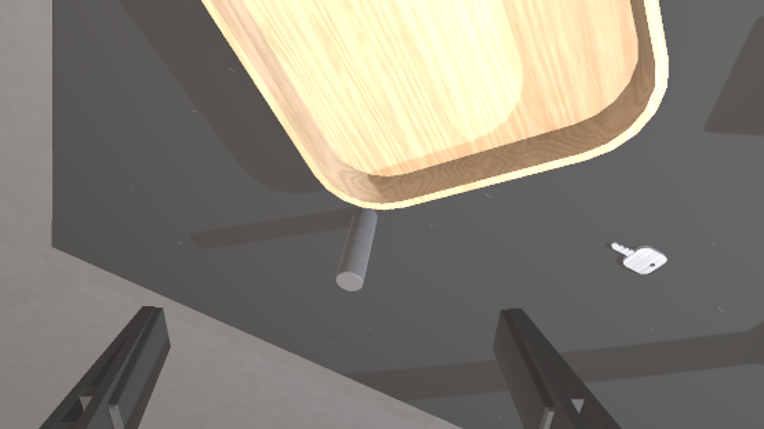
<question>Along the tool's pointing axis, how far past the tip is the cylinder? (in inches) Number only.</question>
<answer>9.2</answer>
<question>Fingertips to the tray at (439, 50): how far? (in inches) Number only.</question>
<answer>10.0</answer>
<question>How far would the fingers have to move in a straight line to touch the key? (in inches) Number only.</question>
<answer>14.8</answer>
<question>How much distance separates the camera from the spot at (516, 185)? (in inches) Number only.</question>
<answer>14.7</answer>
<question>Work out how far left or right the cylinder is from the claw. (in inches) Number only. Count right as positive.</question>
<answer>+0.8</answer>
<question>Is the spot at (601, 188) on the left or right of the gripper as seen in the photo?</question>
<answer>right</answer>
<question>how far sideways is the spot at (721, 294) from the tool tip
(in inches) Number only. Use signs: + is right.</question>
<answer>+12.8</answer>
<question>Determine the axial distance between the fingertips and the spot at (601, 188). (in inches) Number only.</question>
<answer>9.3</answer>
